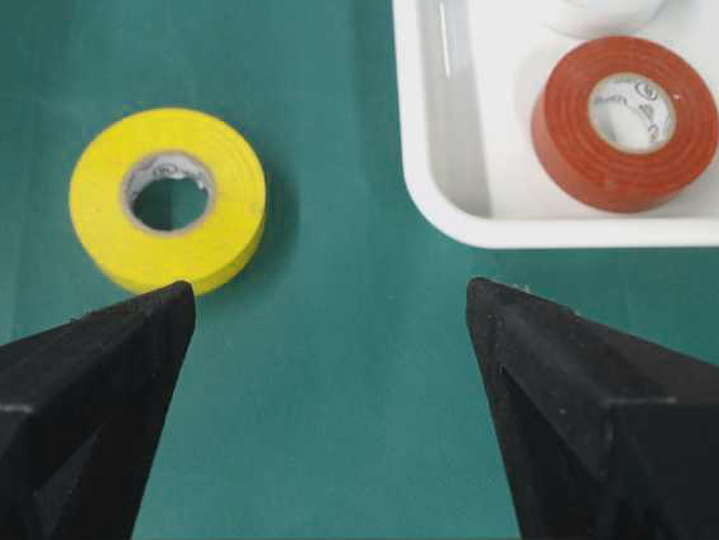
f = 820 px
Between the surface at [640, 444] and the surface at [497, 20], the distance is 12.2 inches.
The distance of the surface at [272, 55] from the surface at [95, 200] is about 4.0 inches.
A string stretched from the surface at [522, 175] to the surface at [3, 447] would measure 11.1 inches.
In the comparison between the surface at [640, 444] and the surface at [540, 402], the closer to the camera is the surface at [640, 444].
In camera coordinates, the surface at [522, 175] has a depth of 13.4 inches.
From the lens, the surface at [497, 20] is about 14.3 inches away.
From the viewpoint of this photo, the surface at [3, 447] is 3.3 inches away.
